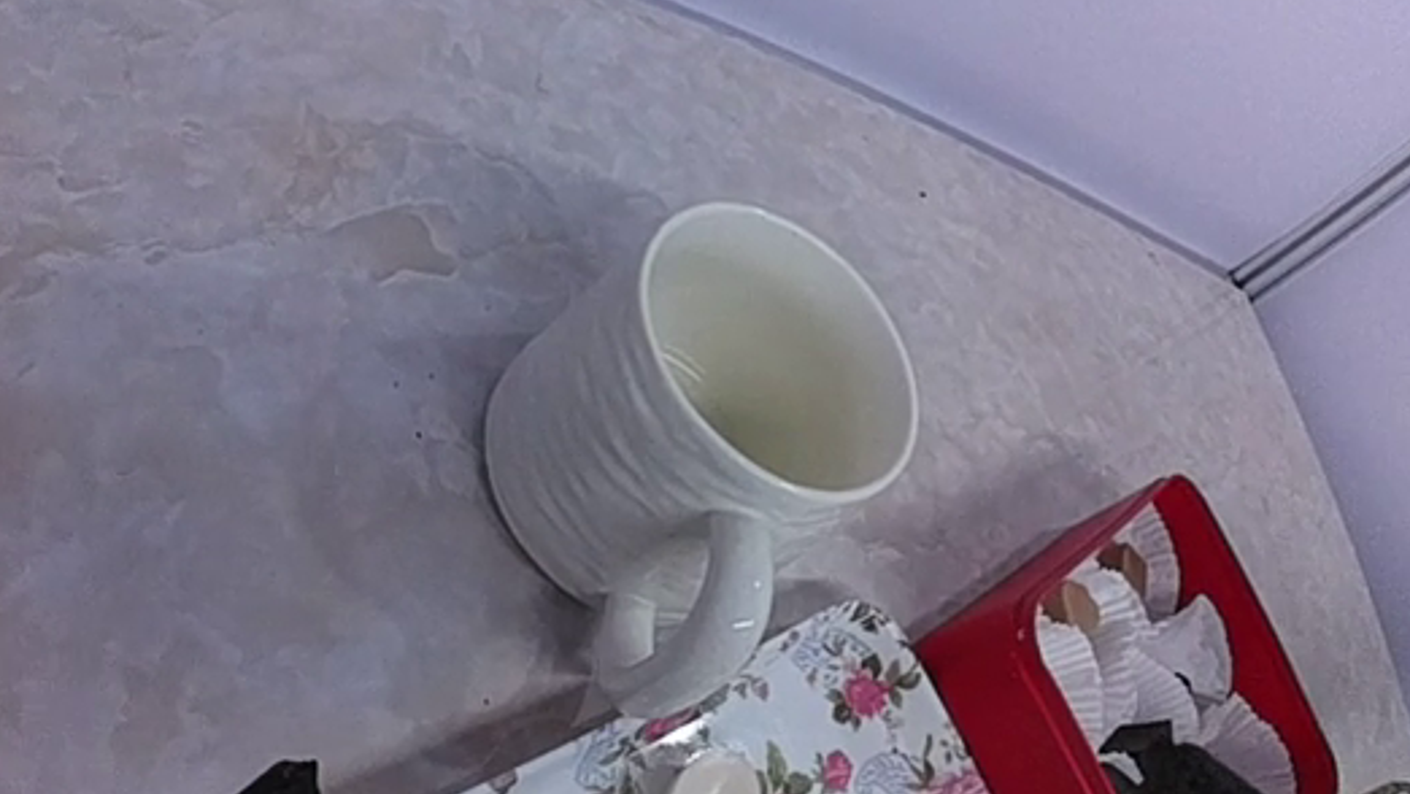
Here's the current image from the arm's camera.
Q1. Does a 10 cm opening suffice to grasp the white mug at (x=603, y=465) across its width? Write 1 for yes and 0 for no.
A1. 1

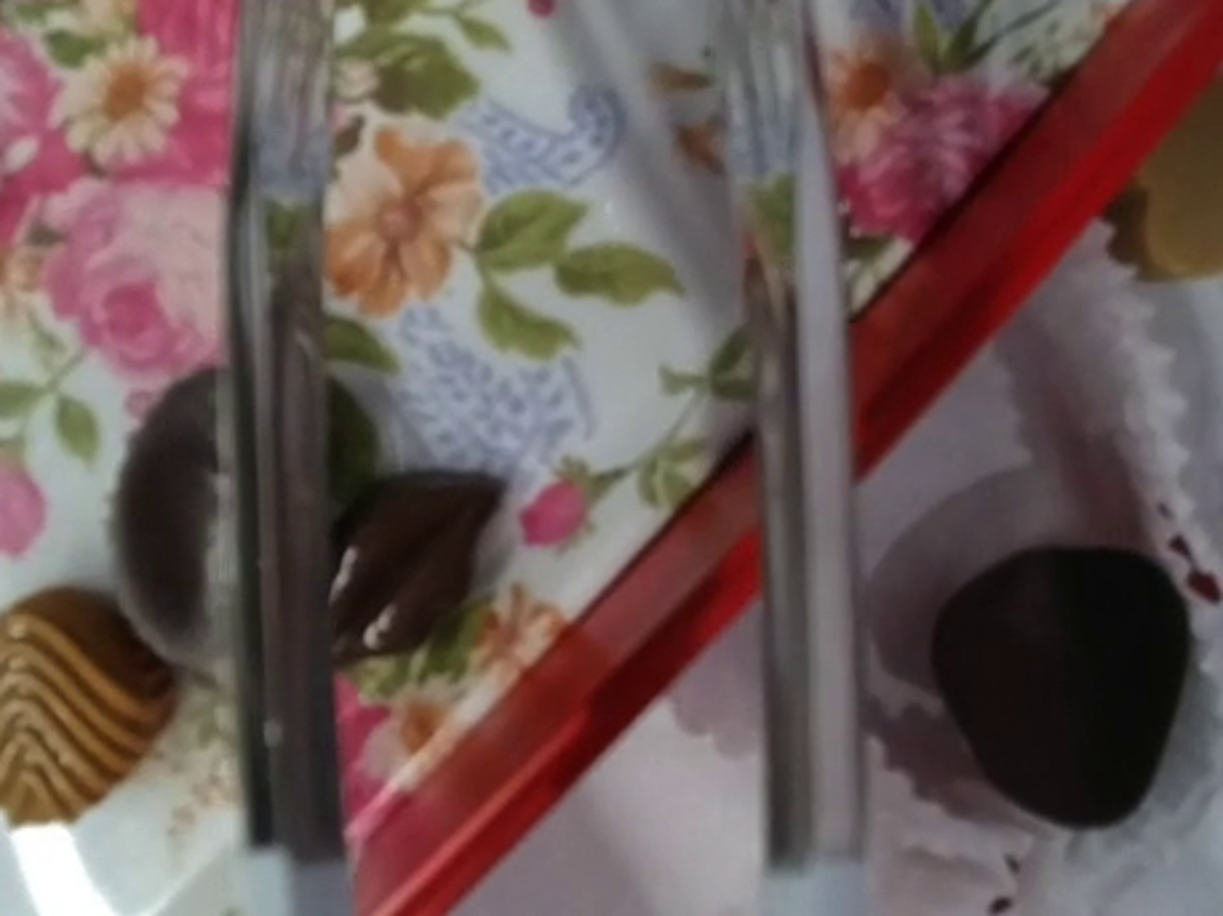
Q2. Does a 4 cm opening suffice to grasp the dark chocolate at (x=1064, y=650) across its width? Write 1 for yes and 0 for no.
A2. 1

